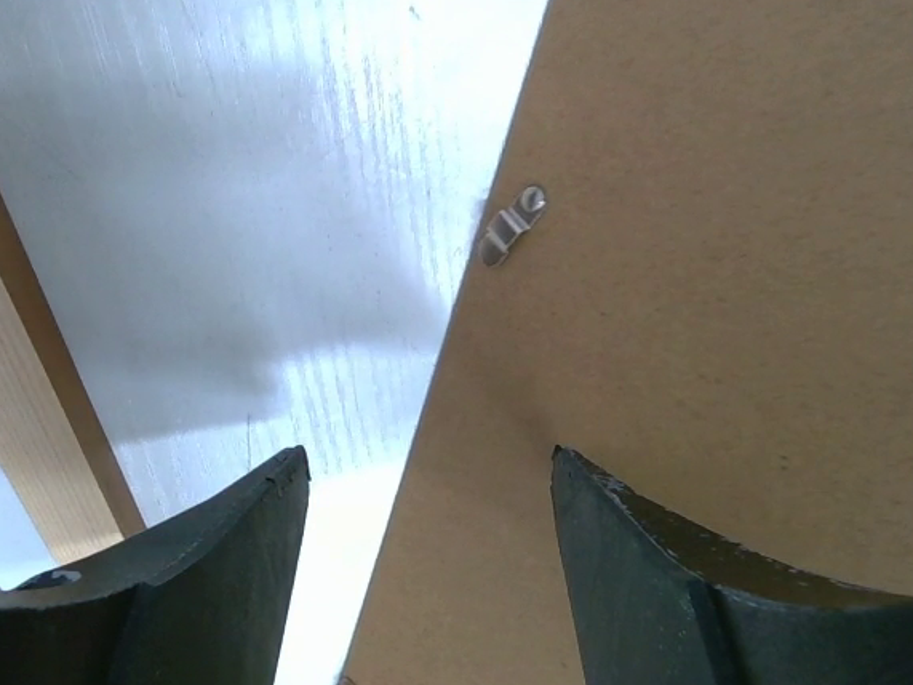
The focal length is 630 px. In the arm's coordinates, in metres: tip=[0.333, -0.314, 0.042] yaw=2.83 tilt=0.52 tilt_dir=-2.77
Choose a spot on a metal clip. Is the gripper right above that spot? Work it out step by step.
Metal clip: at (509, 224)
Spot straight below the gripper: (389, 409)
Gap right in the picture ≈ 0.026 m
Gap up in the picture ≈ 0.051 m
Picture right, in the arm's axes = (cos(yaw), sin(yaw)) = (cos(2.83), sin(2.83)) = (-0.952, 0.307)
Picture up, in the arm's axes = (-sin(yaw), cos(yaw)) = (-0.307, -0.952)
Move = gap right × picture right + gap up × picture up = 0.026 × (-0.952, 0.307) + 0.051 × (-0.307, -0.952) = (-0.040, -0.041) m
Goal = tip + move = (0.333, -0.314) + (-0.040, -0.041) = (0.293, -0.355) m
Length of the move = √((-0.040)² + (-0.041)²) = 0.057 m
Lined up (within 0.02 m)? 0.057 ≥ 0.02, so no
